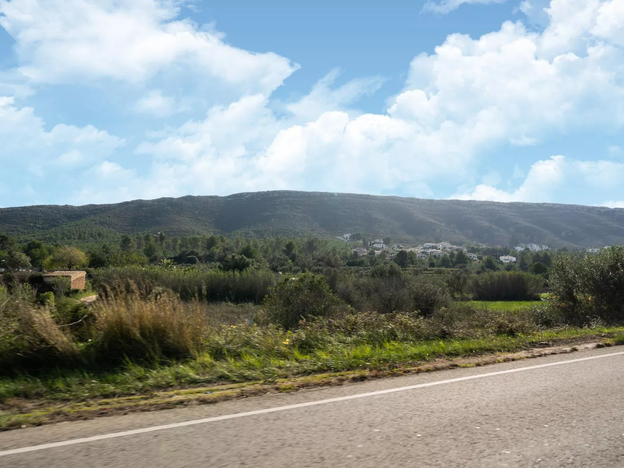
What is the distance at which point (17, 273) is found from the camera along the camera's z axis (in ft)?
87.7

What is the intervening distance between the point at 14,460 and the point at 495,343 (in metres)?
8.22

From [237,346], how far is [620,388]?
553 centimetres

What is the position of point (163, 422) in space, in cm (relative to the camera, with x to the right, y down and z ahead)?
(-150, 190, 489)

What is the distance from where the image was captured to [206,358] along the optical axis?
24.2ft

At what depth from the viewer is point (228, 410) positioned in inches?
208

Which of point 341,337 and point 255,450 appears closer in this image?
point 255,450

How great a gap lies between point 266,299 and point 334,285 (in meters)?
28.5

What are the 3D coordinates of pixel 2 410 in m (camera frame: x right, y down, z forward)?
(-3.47, 1.98, 5.43)

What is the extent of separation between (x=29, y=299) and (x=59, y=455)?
17.5 feet

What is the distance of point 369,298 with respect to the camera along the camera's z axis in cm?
4459

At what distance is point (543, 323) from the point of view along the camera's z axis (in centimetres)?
1778

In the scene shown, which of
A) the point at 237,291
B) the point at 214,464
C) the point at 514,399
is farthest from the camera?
the point at 237,291

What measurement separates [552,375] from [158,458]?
546cm

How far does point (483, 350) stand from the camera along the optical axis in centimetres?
901

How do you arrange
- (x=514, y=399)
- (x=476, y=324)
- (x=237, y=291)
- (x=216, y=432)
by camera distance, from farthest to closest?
1. (x=237, y=291)
2. (x=476, y=324)
3. (x=514, y=399)
4. (x=216, y=432)

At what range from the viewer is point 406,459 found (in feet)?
12.5

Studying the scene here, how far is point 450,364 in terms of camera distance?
7.77 metres

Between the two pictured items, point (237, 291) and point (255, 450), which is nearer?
point (255, 450)

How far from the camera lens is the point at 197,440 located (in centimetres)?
433

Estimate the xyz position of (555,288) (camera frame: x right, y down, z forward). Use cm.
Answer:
(970, 216, 1929)

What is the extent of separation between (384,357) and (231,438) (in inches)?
161

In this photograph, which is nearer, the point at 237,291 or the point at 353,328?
the point at 353,328
